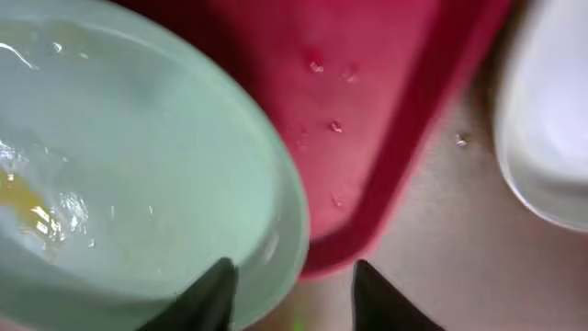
the depth at pixel column 472, row 44?
9.9 centimeters

In terms of distance from the camera, does pixel column 258, row 15 exceed the white plate near column 551, row 138? Reply YES or NO. If something is missing from the image, reply not visible.
NO

Camera distance of pixel column 94, row 256?
16.9 centimeters

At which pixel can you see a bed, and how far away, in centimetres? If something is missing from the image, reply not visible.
not visible

